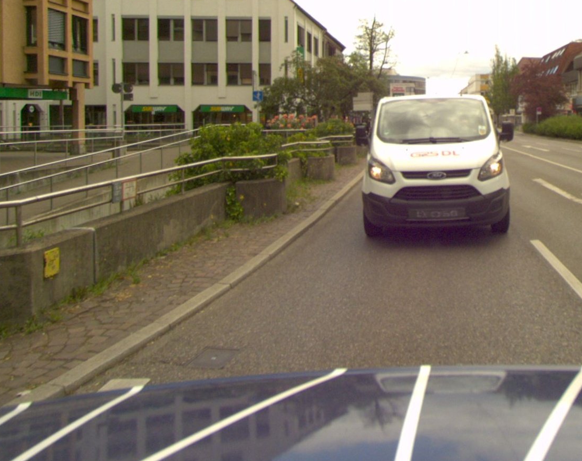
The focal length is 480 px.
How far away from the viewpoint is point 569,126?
31231 mm

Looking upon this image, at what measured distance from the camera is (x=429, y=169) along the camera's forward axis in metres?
5.57

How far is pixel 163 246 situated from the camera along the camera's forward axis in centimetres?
617

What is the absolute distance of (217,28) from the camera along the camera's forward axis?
3702cm

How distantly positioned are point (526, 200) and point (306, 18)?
34.6m

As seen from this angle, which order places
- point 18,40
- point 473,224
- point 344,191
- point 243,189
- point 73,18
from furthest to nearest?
point 73,18
point 18,40
point 344,191
point 243,189
point 473,224

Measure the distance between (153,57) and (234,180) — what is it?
34137mm

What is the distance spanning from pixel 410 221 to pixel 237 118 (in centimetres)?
3590

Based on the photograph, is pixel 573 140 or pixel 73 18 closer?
pixel 73 18

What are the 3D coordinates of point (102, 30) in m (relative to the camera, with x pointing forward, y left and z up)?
(39.25, 13.84, 15.18)

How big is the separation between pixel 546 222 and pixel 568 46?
7377 centimetres

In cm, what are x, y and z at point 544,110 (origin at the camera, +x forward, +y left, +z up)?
(4267, -2515, 1138)

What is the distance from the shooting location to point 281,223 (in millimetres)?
8222

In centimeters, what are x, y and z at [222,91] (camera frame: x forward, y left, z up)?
(3786, 498, 1049)

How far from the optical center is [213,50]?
1474 inches

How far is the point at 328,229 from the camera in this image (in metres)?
7.97

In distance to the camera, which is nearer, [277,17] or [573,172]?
[573,172]

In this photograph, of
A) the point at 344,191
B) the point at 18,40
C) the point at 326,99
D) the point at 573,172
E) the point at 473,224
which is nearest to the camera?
the point at 473,224

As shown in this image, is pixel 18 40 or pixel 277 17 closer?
pixel 18 40

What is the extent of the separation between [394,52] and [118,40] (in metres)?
29.4

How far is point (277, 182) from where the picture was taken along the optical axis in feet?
26.7

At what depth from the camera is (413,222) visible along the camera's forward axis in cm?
569

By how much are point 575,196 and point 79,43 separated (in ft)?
70.6
